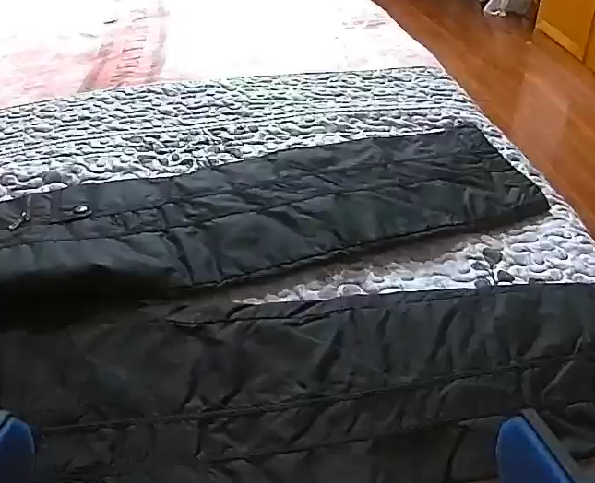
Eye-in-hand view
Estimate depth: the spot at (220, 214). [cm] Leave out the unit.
65
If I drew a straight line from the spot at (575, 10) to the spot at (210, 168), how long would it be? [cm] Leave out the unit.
197
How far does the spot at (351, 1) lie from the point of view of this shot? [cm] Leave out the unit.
125
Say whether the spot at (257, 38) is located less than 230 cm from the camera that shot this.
Yes.
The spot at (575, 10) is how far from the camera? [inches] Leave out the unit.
78
